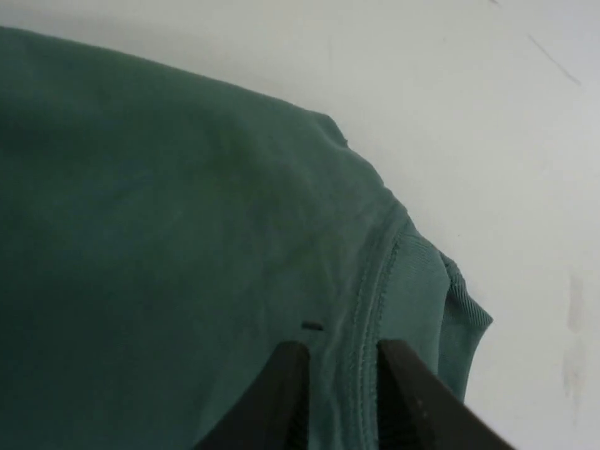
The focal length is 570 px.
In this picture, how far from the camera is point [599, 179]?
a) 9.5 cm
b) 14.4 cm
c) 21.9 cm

c

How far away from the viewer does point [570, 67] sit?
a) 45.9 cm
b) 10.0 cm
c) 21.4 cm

c

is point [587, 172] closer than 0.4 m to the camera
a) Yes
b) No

a

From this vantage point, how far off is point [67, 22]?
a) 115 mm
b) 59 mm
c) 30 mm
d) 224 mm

d

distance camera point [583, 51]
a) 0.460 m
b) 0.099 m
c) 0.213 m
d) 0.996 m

c

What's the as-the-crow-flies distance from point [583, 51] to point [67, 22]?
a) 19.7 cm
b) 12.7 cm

a

